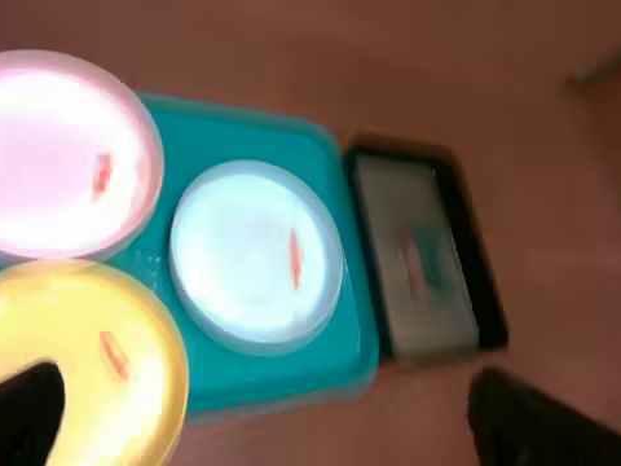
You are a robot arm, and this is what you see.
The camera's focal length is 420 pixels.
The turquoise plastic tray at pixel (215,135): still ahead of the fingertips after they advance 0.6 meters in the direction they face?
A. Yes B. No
B.
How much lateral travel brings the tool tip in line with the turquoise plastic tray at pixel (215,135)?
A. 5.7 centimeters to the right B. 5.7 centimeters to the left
B.
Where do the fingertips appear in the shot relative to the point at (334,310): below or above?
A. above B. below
B.
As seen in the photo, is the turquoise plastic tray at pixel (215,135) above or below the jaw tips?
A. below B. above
B.
